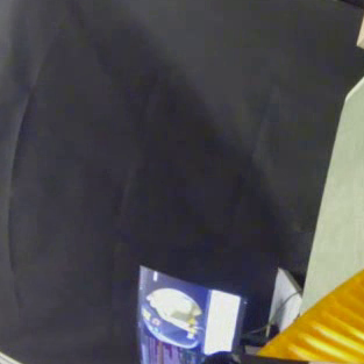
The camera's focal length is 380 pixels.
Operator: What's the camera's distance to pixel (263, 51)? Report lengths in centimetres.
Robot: It's about 96.2 centimetres away.
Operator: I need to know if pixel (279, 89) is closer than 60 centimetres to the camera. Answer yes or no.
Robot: no
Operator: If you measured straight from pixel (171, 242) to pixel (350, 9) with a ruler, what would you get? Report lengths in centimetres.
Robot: Approximately 95.2 centimetres.
